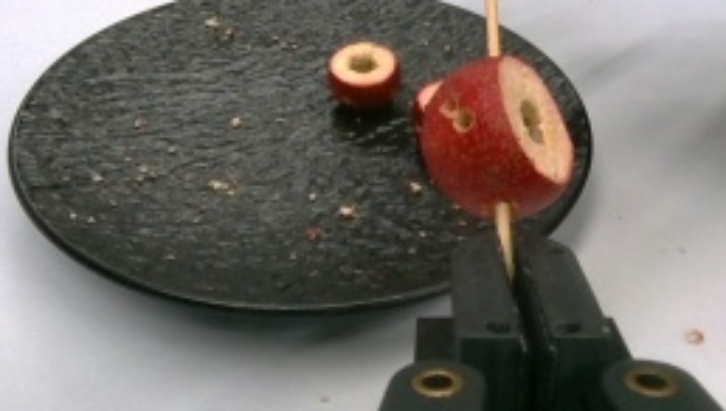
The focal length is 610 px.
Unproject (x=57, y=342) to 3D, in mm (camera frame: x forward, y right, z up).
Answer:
(187, -88, -40)

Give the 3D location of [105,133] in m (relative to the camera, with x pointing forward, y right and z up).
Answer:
(0.236, -0.091, 0.025)

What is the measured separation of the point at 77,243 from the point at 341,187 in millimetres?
85

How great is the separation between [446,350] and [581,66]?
10.51 inches

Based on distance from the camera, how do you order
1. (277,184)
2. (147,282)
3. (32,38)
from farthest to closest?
(32,38)
(277,184)
(147,282)

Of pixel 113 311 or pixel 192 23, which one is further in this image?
pixel 192 23

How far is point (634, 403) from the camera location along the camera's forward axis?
0.062 m

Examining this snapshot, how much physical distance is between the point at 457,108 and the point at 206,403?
0.117m

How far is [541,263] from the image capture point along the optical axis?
3.67 inches

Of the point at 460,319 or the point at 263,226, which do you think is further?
the point at 263,226

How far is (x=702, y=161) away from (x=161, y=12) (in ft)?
0.816

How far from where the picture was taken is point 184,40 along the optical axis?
0.285 meters

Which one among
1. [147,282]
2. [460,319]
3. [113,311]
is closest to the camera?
[460,319]

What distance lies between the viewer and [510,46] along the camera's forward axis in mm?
279

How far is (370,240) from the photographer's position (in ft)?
0.652

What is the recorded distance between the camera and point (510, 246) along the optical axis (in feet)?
0.343

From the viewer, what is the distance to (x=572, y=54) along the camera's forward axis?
1.049 feet

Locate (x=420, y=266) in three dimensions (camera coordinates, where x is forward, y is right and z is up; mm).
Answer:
(183, 18, -18)

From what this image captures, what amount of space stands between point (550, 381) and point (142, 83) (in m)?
0.230

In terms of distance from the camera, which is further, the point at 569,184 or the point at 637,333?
the point at 569,184

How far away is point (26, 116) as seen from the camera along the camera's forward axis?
229mm

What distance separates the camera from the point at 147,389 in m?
0.174
